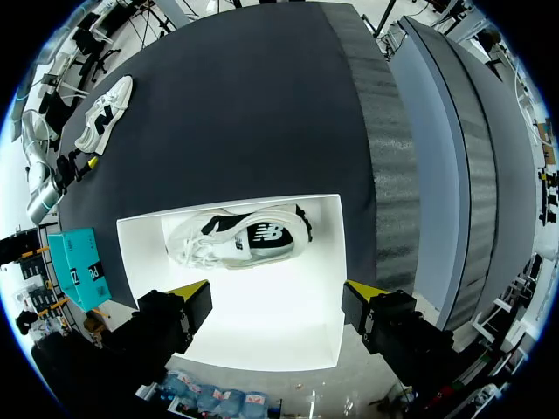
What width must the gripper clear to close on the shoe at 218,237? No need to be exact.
Maybe 0.09 metres.
